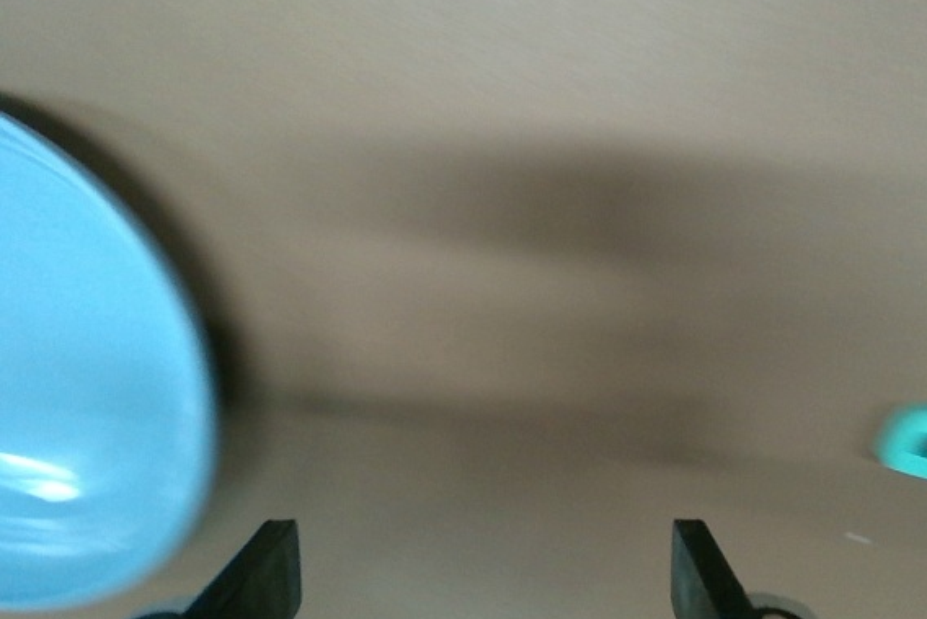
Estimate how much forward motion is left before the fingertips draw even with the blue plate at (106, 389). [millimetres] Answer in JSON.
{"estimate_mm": 67}
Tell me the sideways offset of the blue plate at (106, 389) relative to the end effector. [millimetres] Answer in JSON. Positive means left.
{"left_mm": 143}
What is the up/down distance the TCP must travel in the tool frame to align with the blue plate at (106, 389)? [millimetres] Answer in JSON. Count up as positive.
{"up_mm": 22}
